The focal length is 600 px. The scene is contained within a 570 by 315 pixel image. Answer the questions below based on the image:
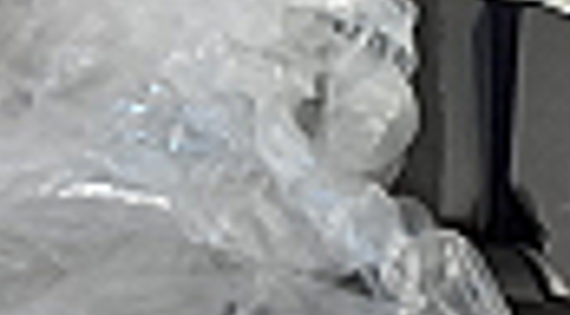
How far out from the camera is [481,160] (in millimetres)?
561

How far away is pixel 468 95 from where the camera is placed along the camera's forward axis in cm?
56.4

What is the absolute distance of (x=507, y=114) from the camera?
557 mm

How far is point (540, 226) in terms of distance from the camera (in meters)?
0.548

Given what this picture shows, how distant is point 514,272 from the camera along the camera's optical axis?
472 mm

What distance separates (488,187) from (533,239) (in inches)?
2.54

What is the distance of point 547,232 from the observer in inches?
21.94

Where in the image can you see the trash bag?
(134,141)

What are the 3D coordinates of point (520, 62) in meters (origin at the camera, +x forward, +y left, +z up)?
(0.557, -0.230, 0.093)

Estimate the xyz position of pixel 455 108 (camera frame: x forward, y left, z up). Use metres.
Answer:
(0.560, -0.165, 0.048)

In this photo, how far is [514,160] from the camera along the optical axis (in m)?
0.549

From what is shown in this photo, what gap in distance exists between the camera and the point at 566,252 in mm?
574
